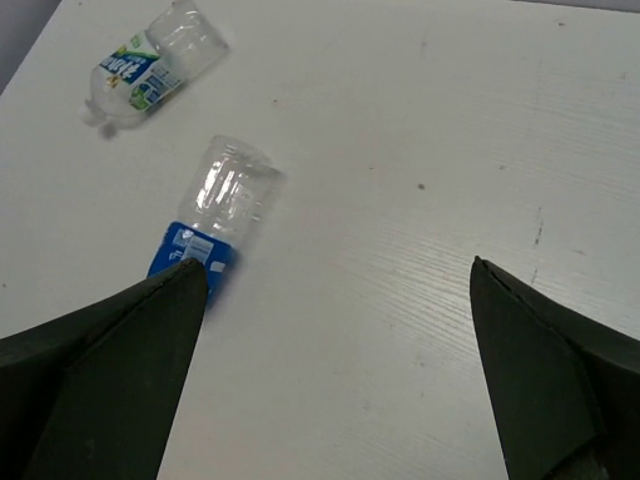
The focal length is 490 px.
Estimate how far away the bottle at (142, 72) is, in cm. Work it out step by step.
Physical size ≈ 19.9 cm
Opposite edges: (85, 120), (207, 20)
Apparent size = √((207 − 85)² + (120 − 20)²) = 158 px
Distance = focal length × physical size ÷ apparent size = 490 × 19.9 ÷ 158 = 61.7 cm
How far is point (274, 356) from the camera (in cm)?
44.5
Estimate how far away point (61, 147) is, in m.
0.660
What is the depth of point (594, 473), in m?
0.073
